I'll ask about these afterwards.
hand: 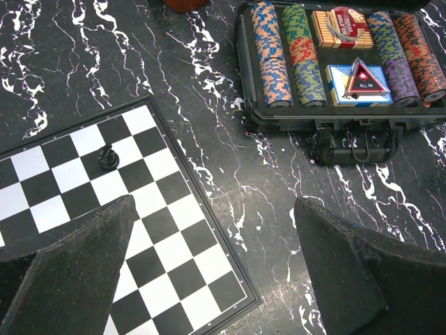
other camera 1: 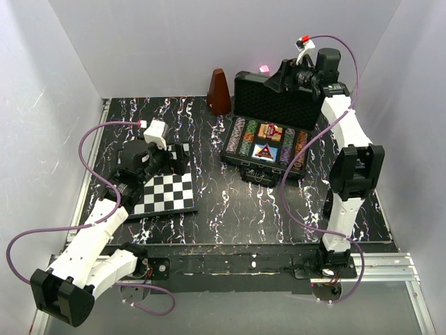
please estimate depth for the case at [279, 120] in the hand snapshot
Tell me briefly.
Its depth is about 0.378m.
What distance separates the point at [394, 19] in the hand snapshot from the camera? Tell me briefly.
It's about 0.470m away.
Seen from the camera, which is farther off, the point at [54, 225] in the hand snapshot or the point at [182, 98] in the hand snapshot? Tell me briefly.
The point at [182, 98] in the hand snapshot is farther.
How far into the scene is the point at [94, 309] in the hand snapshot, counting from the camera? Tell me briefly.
Depth: 0.101m.
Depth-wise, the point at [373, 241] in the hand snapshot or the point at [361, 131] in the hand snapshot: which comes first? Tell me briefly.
Looks like the point at [373, 241] in the hand snapshot.
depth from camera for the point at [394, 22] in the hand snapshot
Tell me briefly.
Depth: 0.468m.
